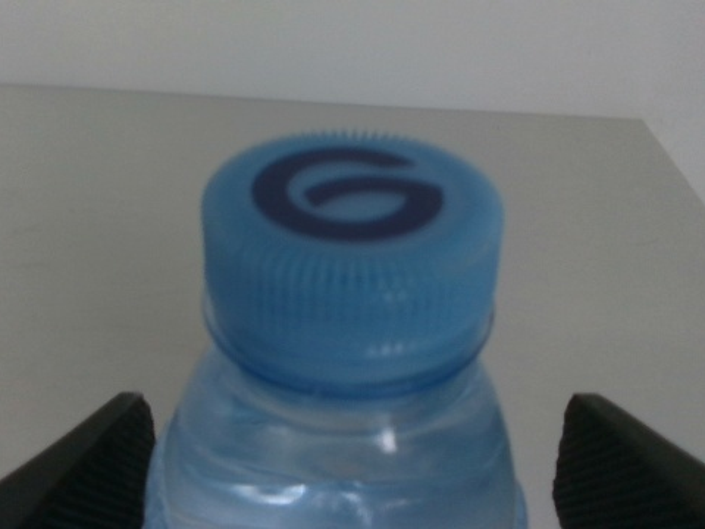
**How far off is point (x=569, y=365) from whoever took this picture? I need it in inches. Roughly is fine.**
11 inches

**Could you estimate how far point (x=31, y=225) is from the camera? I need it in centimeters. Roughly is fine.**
33 centimeters

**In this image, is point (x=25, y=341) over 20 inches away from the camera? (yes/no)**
no

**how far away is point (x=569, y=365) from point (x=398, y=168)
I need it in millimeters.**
167 millimeters

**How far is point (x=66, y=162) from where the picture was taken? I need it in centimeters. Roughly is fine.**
38 centimeters

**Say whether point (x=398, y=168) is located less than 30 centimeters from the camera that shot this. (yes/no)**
no

